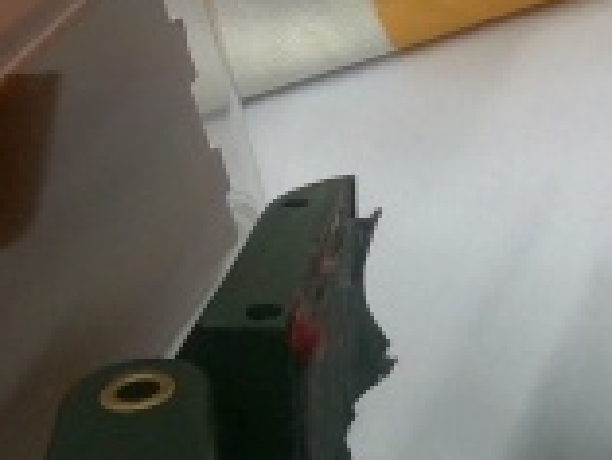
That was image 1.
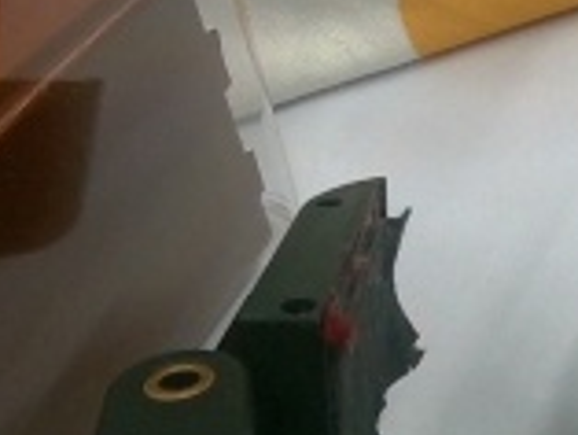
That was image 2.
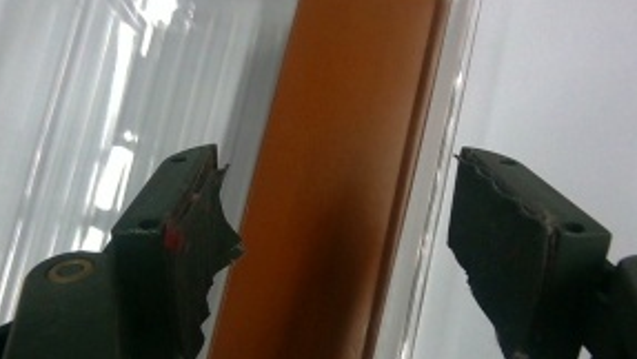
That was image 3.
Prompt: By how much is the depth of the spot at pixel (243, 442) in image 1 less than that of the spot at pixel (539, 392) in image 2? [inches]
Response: 1.8 inches

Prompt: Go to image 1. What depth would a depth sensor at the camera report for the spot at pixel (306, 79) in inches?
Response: 6.7 inches

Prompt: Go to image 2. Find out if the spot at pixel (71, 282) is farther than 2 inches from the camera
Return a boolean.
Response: True

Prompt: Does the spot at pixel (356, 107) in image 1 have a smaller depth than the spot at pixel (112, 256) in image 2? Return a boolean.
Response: False

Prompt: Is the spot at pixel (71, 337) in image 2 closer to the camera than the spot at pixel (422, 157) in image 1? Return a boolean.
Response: True

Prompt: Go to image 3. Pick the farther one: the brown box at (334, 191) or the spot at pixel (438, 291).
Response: The spot at pixel (438, 291)

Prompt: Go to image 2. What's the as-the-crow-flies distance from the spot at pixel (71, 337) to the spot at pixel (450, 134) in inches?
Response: 3.3 inches

